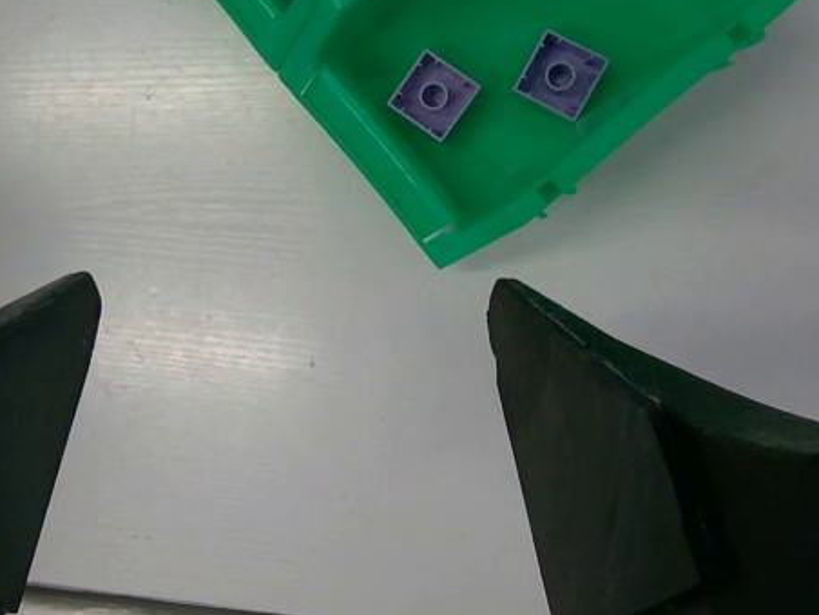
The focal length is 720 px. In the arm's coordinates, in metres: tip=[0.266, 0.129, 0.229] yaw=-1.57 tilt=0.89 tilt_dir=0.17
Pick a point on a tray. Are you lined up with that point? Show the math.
Tray: pixel (437, 242)
Where the gripper would land if lowered vertically: (394, 241)
Error right in the image ≈ 0.023 m
Error up in the image ≈ 0.001 m
Image right, in the arm's axes = (cos(yaw), sin(yaw)) = (cos(-1.57), sin(-1.57)) = (0.001, -1.000)
Image up, in the arm's axes = (-sin(yaw), cos(yaw)) = (1.000, 0.001)
Move = error right × image right + error up × image up = 0.023 × (0.001, -1.000) + 0.001 × (1.000, 0.001) = (0.001, -0.023) m
Goal = tip + move = (0.266, 0.129) + (0.001, -0.023) = (0.267, 0.106) m
Distance to move = √(0.001² + (-0.023)²) = 0.023 m
Lined up (within 0.02 m)? 0.023 ≥ 0.02, so no
